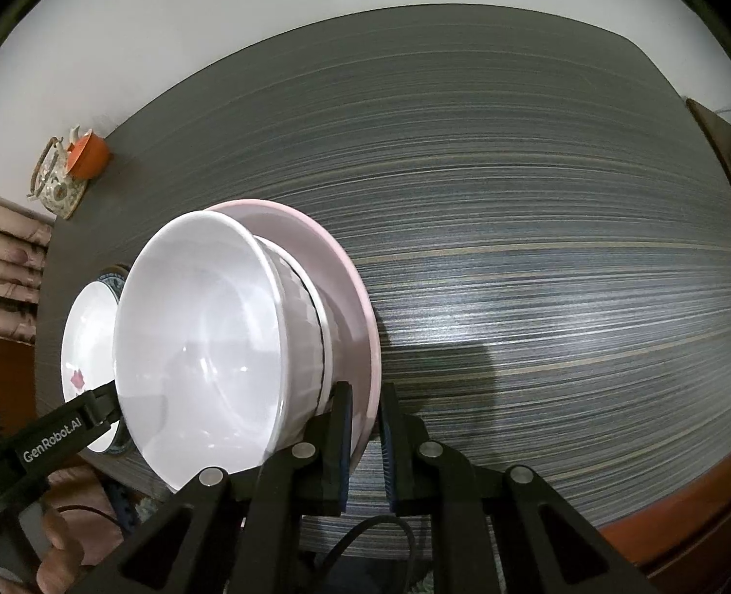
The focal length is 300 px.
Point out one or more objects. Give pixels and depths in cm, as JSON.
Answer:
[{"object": "bowls", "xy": [200, 335], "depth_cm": 15.5}]

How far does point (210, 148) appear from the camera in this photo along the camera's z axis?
24.4 cm

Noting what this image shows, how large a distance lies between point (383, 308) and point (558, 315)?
0.344ft

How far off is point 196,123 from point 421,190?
276 millimetres

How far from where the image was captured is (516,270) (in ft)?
0.529

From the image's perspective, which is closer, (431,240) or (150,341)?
(150,341)

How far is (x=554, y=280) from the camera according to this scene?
15.5 centimetres

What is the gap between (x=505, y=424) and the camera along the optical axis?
0.144 m

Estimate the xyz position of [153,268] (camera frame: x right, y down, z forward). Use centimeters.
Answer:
(-11.0, -1.7, 12.9)

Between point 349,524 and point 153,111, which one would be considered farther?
point 153,111

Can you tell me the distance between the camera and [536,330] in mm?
152

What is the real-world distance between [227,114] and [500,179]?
0.272 meters

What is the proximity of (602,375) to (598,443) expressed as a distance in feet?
0.140

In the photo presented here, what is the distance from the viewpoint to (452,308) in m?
0.165

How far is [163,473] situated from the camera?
0.318 ft

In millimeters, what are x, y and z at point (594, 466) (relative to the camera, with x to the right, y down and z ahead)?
(143, 101, 123)

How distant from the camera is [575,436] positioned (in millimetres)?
132

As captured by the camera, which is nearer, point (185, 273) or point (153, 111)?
point (185, 273)
